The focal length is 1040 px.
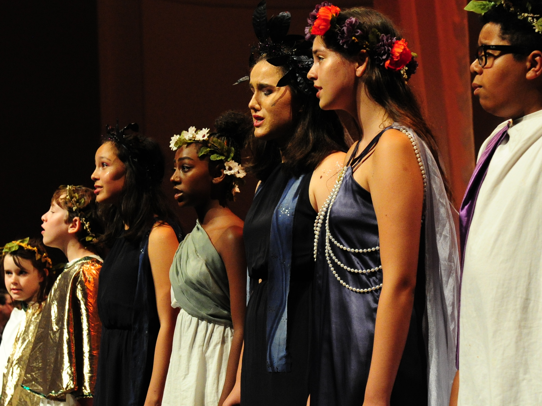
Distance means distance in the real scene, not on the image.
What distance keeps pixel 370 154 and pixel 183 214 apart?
5.53 meters

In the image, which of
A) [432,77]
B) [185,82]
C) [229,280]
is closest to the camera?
[229,280]

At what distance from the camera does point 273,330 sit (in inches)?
100

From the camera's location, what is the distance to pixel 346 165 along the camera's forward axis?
7.62ft

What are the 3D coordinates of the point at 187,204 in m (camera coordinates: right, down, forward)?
(-0.25, 0.00, 3.17)

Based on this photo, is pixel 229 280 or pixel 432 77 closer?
pixel 229 280

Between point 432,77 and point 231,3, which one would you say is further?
point 231,3

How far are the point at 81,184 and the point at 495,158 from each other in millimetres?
5515

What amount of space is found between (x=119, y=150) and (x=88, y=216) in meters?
0.41

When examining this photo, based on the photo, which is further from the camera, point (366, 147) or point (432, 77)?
point (432, 77)

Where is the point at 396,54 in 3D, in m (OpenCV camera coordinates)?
(0.28, -0.33, 2.31)

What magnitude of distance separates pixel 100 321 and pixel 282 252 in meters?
1.23

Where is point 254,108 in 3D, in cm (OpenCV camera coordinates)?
(-4, -25, 276)

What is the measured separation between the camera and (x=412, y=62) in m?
2.39

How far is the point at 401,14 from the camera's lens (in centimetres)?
450

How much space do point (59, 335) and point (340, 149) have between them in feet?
4.59

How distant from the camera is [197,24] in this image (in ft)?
26.7

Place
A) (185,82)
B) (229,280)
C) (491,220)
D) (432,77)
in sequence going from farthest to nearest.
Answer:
(185,82) > (432,77) > (229,280) > (491,220)

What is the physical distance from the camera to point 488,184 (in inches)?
81.2

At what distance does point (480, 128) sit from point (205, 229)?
395 cm

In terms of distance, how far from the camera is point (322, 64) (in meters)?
2.37

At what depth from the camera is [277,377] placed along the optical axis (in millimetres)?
2521

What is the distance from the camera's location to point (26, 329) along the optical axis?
153 inches
